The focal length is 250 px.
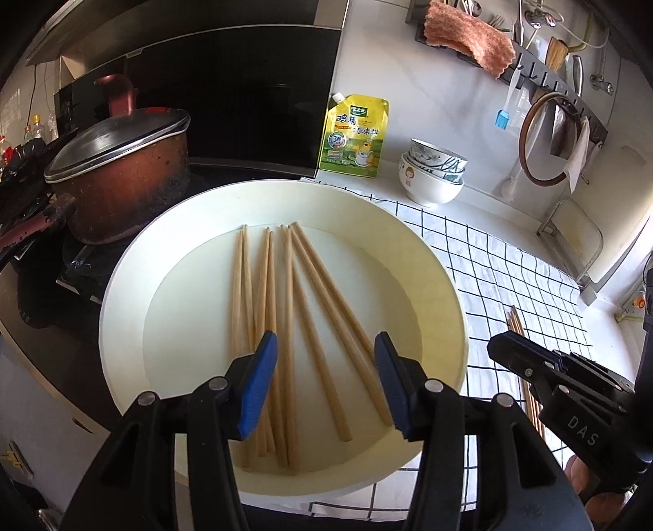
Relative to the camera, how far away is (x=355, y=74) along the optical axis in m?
0.375

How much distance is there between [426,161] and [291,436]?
43.7 centimetres

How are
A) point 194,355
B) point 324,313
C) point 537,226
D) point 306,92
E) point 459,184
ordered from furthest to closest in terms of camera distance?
point 537,226 > point 459,184 > point 306,92 > point 324,313 > point 194,355

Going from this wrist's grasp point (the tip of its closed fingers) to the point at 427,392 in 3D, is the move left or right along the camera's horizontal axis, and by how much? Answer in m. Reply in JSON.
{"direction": "right", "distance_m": 0.034}

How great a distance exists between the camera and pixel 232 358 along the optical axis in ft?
0.588

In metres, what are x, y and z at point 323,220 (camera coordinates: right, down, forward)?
(-0.004, -0.064, 0.294)

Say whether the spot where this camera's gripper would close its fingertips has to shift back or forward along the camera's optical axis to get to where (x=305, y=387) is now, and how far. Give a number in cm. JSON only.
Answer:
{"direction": "forward", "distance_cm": 4.6}

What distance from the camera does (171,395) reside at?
0.147 metres

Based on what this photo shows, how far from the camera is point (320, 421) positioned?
0.160 metres

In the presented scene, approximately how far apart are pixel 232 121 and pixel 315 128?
164mm

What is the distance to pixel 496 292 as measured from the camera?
0.327 metres

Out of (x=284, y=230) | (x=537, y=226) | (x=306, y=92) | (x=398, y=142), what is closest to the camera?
(x=284, y=230)

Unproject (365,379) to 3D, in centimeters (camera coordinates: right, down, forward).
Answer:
(3.2, 8.5, 18.7)

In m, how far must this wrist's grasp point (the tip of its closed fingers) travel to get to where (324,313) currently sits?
0.096

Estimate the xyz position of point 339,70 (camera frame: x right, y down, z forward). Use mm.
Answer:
(27, -402, 371)

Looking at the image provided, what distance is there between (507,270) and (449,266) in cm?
15.4

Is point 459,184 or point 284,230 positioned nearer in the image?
point 284,230

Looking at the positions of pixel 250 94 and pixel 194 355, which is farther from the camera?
pixel 250 94

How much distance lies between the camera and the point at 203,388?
0.071 meters

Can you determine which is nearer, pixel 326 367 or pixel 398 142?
pixel 326 367

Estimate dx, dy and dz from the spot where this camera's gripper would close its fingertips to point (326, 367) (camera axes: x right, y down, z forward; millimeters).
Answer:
(1, 39, 60)

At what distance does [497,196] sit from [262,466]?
702mm

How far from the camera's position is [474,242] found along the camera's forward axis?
394 mm

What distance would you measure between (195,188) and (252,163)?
0.214 meters

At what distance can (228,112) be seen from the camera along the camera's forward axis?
37.8cm

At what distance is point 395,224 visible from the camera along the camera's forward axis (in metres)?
0.254

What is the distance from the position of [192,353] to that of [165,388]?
0.039 m
